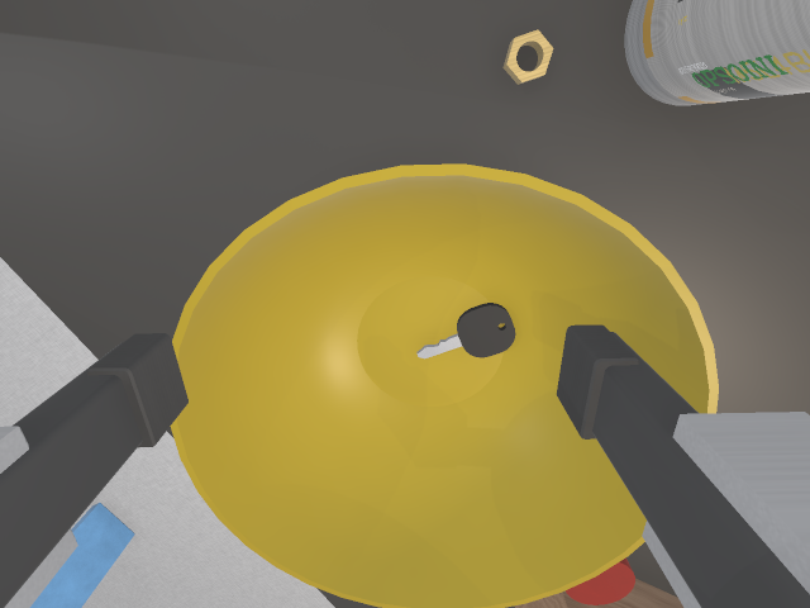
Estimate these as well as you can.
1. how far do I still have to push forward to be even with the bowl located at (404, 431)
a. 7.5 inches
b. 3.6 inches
b
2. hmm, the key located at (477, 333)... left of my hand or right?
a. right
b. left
a
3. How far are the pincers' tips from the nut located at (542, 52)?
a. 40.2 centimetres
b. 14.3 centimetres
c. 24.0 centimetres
b
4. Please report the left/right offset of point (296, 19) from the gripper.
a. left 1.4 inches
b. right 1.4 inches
a
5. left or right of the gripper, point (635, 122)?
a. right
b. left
a
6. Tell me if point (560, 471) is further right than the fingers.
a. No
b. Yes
b
